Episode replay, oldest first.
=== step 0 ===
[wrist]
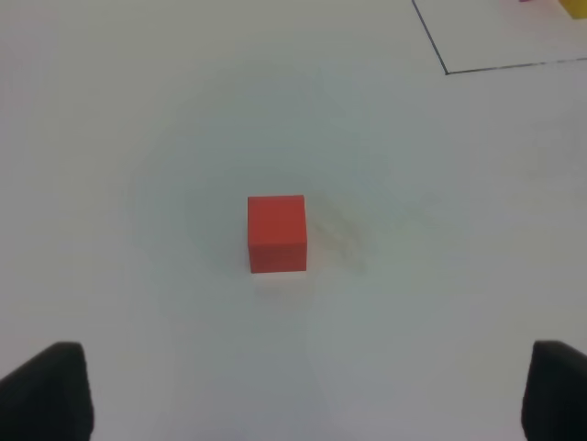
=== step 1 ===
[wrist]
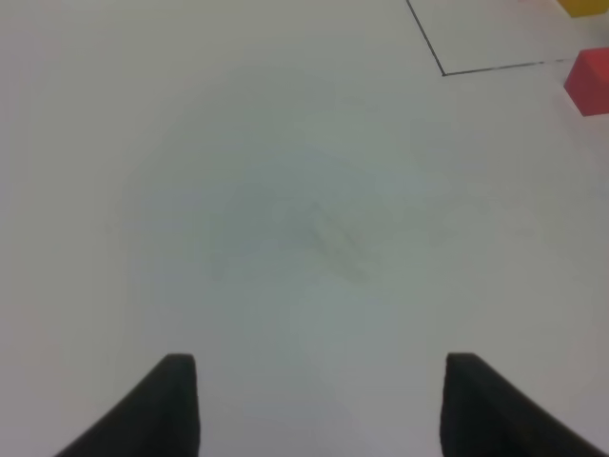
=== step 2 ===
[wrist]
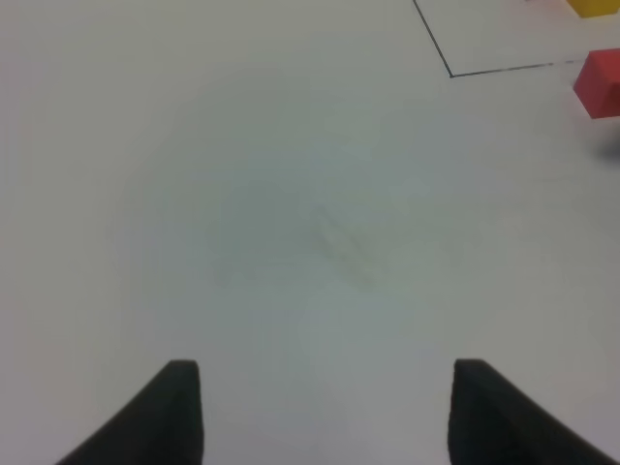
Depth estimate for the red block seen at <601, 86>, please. about 47.5 cm
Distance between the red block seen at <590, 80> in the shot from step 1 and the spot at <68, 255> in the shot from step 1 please about 43.7 cm
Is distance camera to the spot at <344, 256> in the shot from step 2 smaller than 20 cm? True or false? false
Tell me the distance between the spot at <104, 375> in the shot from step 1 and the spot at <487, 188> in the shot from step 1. about 30.5 cm
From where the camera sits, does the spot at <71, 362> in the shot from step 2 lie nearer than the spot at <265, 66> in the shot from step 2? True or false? true
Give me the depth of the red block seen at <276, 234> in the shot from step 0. about 35.9 cm
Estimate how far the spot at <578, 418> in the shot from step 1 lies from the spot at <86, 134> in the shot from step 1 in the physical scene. about 40.3 cm
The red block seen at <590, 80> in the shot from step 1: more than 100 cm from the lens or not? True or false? false
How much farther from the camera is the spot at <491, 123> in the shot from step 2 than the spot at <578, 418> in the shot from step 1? 15.5 cm
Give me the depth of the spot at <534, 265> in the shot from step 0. about 40.1 cm
